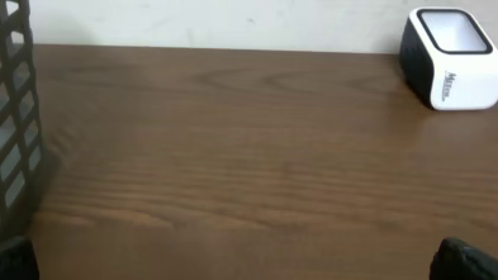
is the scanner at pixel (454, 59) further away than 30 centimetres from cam yes
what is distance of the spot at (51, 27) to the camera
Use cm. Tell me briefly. The estimated depth of the spot at (51, 27) from the camera is 59.0 centimetres.
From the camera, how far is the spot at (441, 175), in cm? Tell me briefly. The z-distance from the camera to the spot at (441, 175) is 39.1 centimetres.
